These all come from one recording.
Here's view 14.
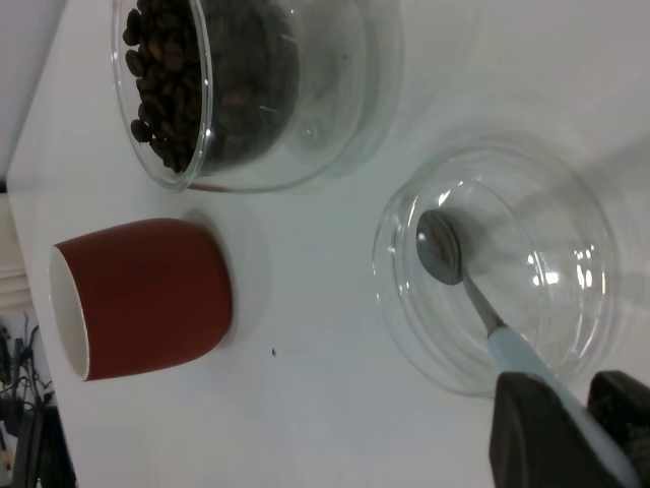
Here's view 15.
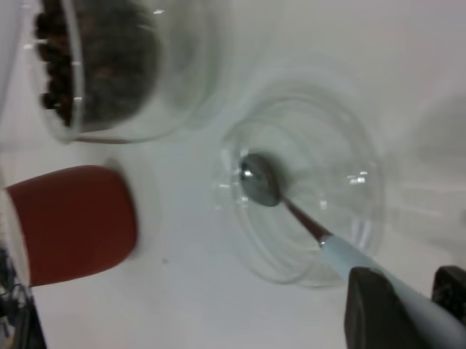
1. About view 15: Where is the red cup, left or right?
Left
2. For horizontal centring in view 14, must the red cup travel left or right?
Right
